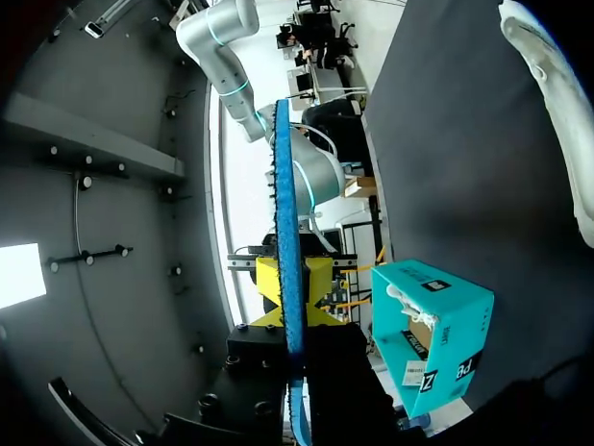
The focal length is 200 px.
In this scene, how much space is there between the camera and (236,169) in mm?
3294

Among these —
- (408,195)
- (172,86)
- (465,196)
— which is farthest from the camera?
(172,86)

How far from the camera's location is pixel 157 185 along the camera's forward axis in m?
2.568

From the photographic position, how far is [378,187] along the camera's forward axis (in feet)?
2.892

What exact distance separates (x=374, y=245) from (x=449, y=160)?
2.949m

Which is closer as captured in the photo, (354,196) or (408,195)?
(408,195)

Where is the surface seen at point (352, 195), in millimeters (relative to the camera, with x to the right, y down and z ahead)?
(804, -401, 2870)

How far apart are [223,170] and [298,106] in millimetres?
1708

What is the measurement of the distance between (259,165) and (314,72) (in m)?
1.852

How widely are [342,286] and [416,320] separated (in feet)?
7.895

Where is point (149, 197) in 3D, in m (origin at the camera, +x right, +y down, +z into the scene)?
(-2.143, -0.381, 2.370)

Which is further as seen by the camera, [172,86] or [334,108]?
[172,86]

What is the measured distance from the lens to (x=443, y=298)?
0.931ft

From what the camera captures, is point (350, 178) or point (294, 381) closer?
point (294, 381)

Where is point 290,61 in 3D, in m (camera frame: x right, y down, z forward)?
(-0.130, -3.254, 3.150)

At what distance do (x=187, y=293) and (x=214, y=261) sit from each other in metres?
0.842

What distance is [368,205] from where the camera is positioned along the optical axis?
308.2cm

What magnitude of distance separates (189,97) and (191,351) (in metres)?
4.592

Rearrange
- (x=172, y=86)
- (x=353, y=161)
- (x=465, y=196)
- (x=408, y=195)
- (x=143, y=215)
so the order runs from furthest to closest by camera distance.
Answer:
(x=172, y=86)
(x=143, y=215)
(x=353, y=161)
(x=408, y=195)
(x=465, y=196)

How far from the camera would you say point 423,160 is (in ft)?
1.491

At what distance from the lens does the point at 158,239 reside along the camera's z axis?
2.497 metres

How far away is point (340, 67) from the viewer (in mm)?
3039

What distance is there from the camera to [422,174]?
47.9 cm
